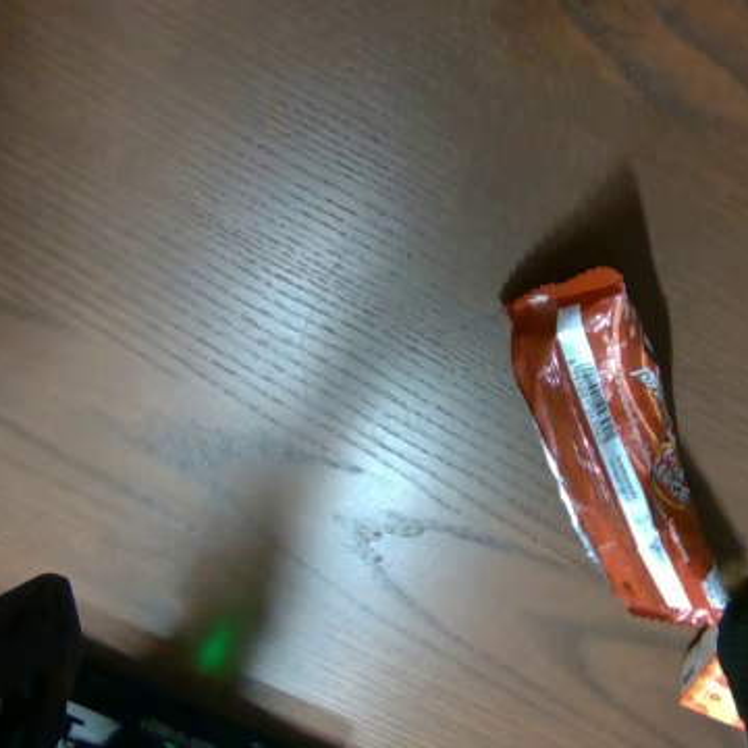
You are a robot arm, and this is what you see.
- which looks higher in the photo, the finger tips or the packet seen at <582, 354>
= The packet seen at <582, 354>
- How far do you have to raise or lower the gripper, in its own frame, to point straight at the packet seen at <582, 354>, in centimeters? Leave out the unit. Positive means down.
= 2.4
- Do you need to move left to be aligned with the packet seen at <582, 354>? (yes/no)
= No
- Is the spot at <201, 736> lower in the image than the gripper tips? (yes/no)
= Yes
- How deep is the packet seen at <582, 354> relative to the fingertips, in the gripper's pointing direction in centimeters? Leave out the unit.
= 14.3
